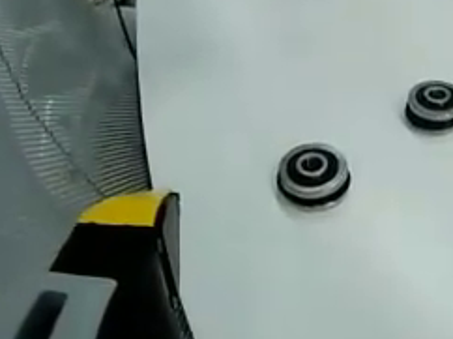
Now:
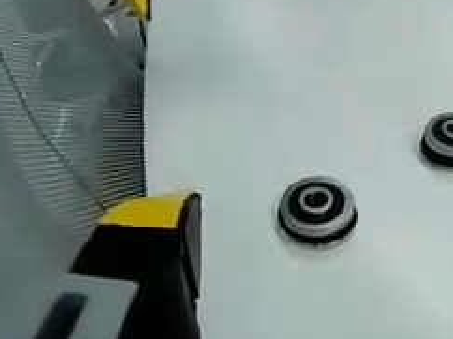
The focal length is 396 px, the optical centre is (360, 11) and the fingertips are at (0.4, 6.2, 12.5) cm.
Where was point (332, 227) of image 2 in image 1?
[327, 189]
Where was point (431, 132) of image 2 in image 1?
[414, 98]
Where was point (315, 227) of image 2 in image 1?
[312, 190]
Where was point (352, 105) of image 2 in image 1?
[338, 77]
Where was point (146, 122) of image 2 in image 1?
[143, 105]
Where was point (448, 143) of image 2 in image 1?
[430, 108]
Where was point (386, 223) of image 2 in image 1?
[376, 187]
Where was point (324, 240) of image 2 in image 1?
[321, 201]
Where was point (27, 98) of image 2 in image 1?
[26, 91]
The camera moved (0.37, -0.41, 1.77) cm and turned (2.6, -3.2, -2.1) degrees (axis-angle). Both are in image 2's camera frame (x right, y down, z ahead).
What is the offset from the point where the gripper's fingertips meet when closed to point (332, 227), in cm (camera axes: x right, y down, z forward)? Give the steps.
Match in image 1: (327, 189)
Lens distortion: too large to triangulate
Depth ~ 18.6 cm
Right of the camera ~ -1.5 cm
Down from the camera ~ 11.4 cm
Offset = (right, down, depth) - fingertips = (-1.5, 11.4, 18.6) - (0.4, 6.2, 12.5) = (-1.9, 5.2, 6.1) cm
Would the fingertips close on that exact spot? no
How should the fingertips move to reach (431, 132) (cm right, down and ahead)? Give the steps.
Match in image 1: (414, 98)
Lens distortion: too large to triangulate
Depth ~ 25.5 cm
Right of the camera ~ 4.8 cm
Down from the camera ~ 8.1 cm
Offset = (right, down, depth) - fingertips = (4.8, 8.1, 25.5) - (0.4, 6.2, 12.5) = (4.4, 1.9, 13.0) cm
Would the fingertips close on that exact spot? no
